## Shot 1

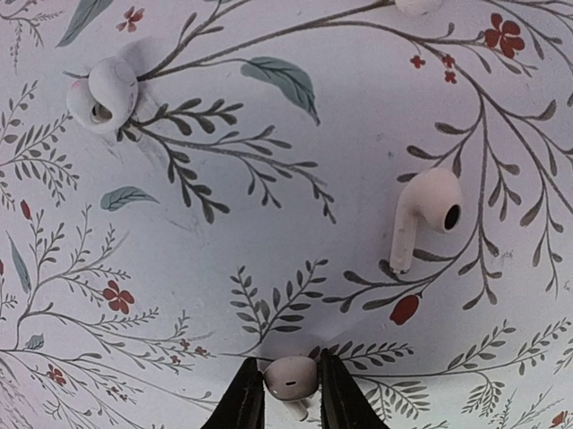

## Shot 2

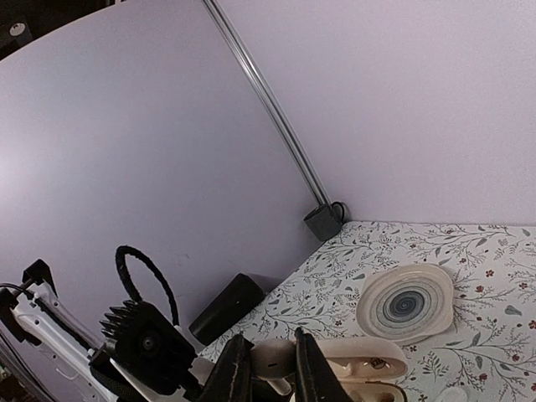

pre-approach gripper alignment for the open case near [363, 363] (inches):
1.4 to the right and 0.6 down
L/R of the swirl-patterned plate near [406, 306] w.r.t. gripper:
right
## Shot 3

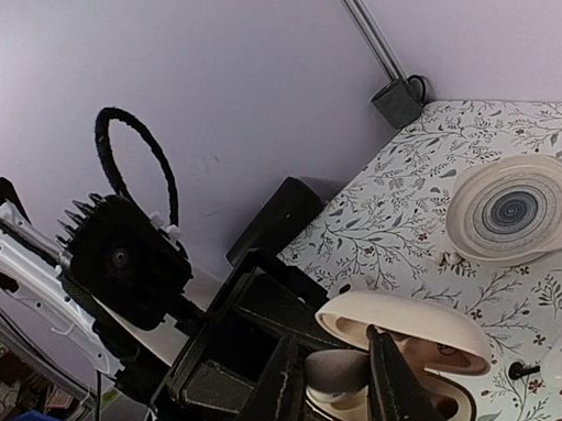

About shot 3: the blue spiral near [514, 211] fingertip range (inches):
16.8
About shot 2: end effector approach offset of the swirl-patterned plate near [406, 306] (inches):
10.1
